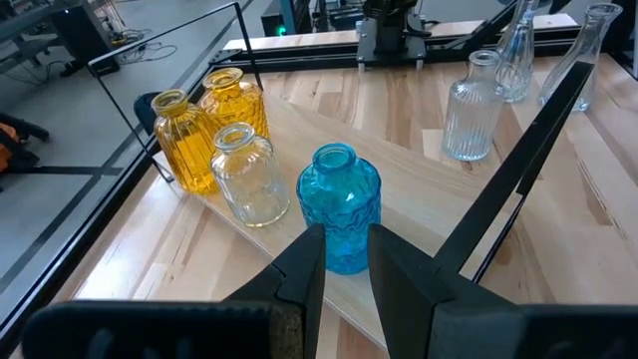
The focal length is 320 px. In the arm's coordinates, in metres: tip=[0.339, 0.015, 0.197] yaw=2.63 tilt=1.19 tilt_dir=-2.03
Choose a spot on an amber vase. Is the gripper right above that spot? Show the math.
Amber vase: pixel (184, 129)
Going straight down, the gripper lands: below the picture
Error right in the picture ≈ -0.159 m
Error up in the picture ≈ 0.209 m
Picture right, in the arm's axes = (cos(yaw), sin(yaw)) = (cos(2.63), sin(2.63)) = (-0.872, 0.490)
Picture up, in the arm's axes = (-sin(yaw), cos(yaw)) = (-0.490, -0.872)
Move = error right × picture right + error up × picture up = -0.159 × (-0.872, 0.490) + 0.209 × (-0.490, -0.872) = (0.036, -0.260) m
Target = tip + move = (0.339, 0.015) + (0.036, -0.260) = (0.375, -0.245) m
Distance to move = √(0.036² + (-0.260)²) = 0.262 m
Lined up (within 0.02 m)? 0.262 ≥ 0.02, so no
